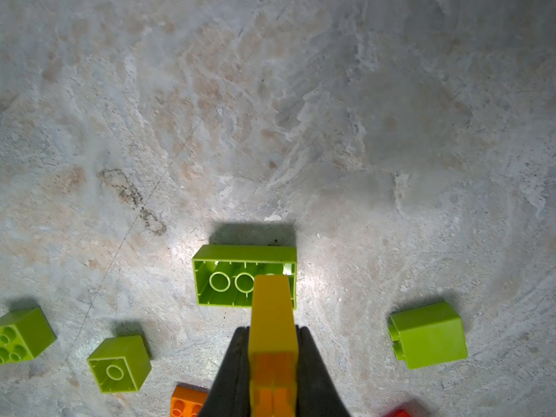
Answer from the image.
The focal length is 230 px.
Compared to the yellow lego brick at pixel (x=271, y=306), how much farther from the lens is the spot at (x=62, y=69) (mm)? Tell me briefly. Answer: 43mm, approximately.
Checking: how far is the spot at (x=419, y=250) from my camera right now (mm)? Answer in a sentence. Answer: That's 159mm.
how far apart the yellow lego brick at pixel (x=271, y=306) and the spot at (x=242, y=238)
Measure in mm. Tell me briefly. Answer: ~76mm
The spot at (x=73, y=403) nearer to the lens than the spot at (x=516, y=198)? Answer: No
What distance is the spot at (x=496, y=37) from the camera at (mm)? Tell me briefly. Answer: 124mm or so.
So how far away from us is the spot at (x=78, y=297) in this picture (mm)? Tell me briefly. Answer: Depth: 177mm.
